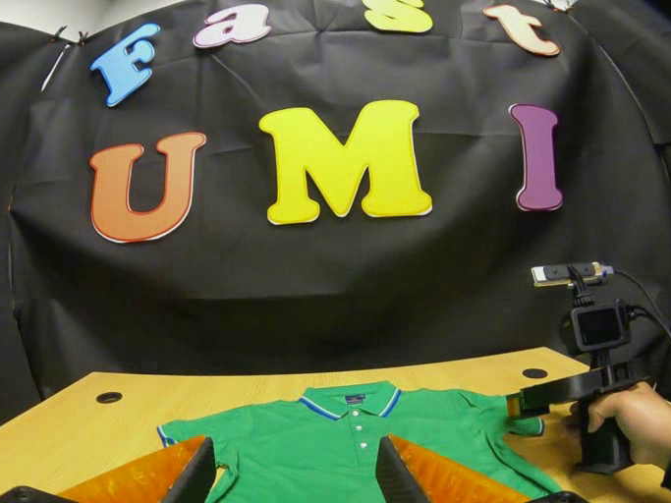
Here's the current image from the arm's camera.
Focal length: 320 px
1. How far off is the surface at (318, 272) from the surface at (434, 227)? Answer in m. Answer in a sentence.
The surface at (434, 227) and the surface at (318, 272) sit about 0.253 meters from each other.
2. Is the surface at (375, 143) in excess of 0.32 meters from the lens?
Yes.
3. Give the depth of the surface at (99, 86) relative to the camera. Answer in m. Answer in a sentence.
In this image, the depth of the surface at (99, 86) is roughly 0.592 meters.
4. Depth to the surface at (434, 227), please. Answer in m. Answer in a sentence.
The distance between the lens and the surface at (434, 227) is 0.607 meters.
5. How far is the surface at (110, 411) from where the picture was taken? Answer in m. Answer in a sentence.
The surface at (110, 411) sits 0.357 meters from the camera.
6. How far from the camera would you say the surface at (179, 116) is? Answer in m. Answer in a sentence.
The surface at (179, 116) sits 0.625 meters from the camera.
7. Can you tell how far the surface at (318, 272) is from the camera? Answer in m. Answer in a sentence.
Along the camera's viewing axis, the surface at (318, 272) is 0.609 meters out.
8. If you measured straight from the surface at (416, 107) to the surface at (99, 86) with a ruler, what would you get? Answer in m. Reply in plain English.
Straight-line distance, the surface at (416, 107) to the surface at (99, 86): 0.840 meters.
